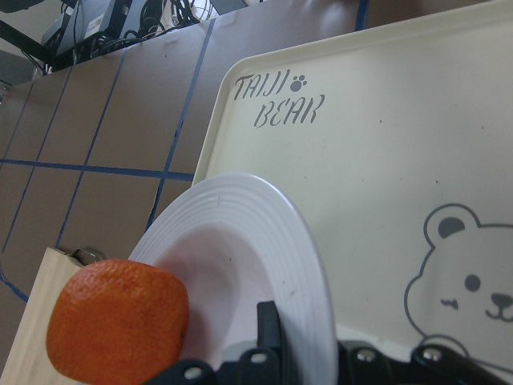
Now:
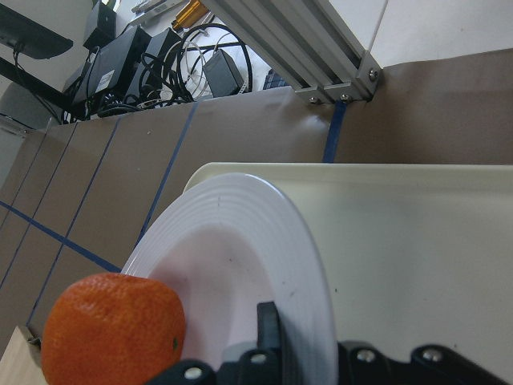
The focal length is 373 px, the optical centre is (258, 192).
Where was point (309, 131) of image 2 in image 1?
[337, 15]
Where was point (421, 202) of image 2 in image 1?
[446, 42]
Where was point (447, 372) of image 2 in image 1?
on the gripper
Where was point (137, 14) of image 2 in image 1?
out of view
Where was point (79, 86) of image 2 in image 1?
[62, 36]
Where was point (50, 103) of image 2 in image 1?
[33, 56]
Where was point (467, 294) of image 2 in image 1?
[489, 92]
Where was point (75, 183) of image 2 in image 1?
[84, 118]
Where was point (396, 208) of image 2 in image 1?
[425, 51]
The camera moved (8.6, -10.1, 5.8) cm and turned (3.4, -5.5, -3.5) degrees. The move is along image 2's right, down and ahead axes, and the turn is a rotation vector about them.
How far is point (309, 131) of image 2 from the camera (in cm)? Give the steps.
Match in image 1: (337, 15)
Lens distortion: small
With the camera's turn undone = (337, 15) rotated by (-3.4, 5.5, 3.5) degrees = (383, 43)
Shift in y = 43 - 131 = -88 px
Pixels from centre = 43 - 192 = -149 px
Depth = (focal length * move down - pixels from centre * move ahead) / shift = (373 * (-10.1) - (-149) * 5.8) / (-88) = (-3767.3 - (-864.2)) / (-88) = -2903.1 / (-88) = 33.0 cm
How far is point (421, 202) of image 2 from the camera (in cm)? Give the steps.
Match in image 1: (446, 42)
Lens distortion: small
With the camera's turn undone = (446, 42) rotated by (-3.4, 5.5, 3.5) degrees = (497, 73)
Shift in y = 73 - 202 = -129 px
Pixels from centre = 73 - 192 = -119 px
Depth = (focal length * move down - pixels from centre * move ahead) / shift = (373 * (-10.1) - (-119) * 5.8) / (-129) = (-3767.3 - (-690.2)) / (-129) = -3077.1 / (-129) = 23.9 cm
